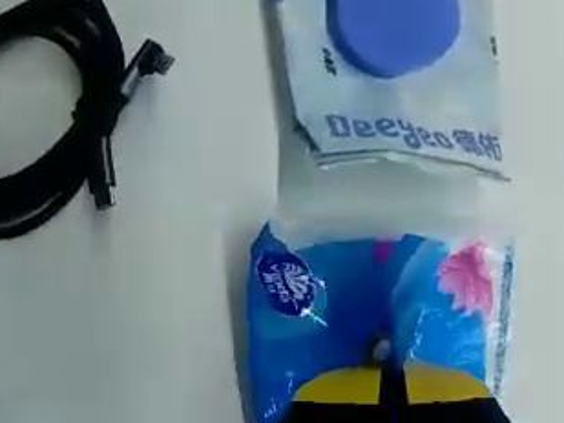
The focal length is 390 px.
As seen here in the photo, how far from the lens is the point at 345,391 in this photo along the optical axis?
3.53 inches

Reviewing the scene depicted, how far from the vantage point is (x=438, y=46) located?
0.17 m

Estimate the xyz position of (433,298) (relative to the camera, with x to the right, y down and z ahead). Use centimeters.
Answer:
(4.2, 2.5, 10.2)

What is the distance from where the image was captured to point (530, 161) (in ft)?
0.62

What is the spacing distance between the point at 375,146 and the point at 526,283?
4.70 inches

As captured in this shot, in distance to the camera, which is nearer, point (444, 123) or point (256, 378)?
point (256, 378)

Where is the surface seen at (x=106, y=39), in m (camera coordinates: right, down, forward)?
(-0.078, -0.068, 0.138)

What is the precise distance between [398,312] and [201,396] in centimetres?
8.5

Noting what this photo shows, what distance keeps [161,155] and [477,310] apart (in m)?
0.13

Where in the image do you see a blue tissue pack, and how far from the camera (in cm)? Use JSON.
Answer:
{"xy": [378, 287], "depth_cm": 10.9}

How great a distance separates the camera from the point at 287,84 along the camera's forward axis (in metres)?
0.17

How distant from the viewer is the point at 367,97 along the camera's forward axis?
16.1 cm

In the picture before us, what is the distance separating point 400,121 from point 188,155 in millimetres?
89

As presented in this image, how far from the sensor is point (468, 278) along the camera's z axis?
105 mm

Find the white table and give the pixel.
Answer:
[77,369]

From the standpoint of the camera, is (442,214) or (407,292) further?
(442,214)

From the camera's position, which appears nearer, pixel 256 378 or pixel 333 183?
pixel 256 378

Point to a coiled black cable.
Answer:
[11, 95]

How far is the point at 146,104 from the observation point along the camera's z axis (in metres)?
0.15

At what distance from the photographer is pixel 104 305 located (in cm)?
13.5
